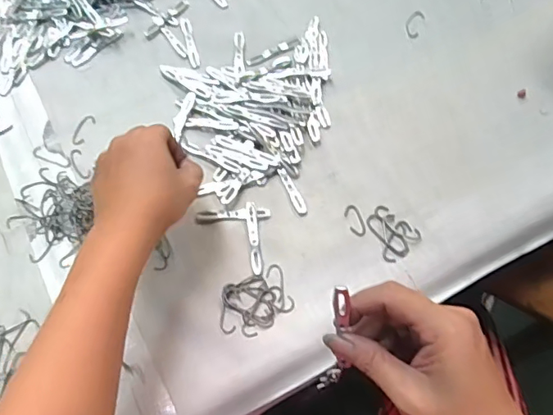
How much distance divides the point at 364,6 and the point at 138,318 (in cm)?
43.6

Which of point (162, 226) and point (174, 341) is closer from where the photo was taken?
point (162, 226)

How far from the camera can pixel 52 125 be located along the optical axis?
1.684ft

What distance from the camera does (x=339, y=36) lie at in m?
0.579

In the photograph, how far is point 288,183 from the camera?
1.619 feet

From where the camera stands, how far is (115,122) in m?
0.521

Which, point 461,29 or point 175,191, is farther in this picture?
point 461,29

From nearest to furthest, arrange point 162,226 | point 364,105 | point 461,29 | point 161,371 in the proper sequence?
1. point 162,226
2. point 161,371
3. point 364,105
4. point 461,29

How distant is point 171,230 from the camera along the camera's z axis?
1.525 feet

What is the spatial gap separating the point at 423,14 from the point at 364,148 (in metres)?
0.198

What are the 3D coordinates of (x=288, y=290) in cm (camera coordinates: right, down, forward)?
(1.0, 7.4, 45.0)

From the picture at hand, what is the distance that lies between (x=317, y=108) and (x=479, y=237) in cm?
20.2

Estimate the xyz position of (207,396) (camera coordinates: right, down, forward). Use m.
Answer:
(-0.057, 0.156, 0.408)

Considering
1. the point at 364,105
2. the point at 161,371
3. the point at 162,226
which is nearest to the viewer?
the point at 162,226

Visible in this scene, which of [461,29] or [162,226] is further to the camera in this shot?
[461,29]

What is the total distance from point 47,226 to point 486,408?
0.389 metres

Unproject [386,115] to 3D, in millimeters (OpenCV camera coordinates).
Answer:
(114, -96, 538)

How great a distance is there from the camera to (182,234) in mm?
464

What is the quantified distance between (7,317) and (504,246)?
18.09 inches

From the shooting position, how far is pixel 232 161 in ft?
1.624

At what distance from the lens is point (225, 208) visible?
0.477m

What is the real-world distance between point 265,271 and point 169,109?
0.670 feet

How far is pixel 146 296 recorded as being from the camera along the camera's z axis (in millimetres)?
439
